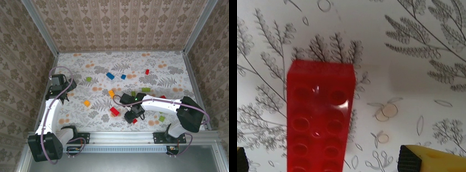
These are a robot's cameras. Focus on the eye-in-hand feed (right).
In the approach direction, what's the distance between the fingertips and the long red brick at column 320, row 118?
1.8 cm

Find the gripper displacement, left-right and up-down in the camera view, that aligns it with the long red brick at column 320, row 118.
0.1 cm left, 0.6 cm up

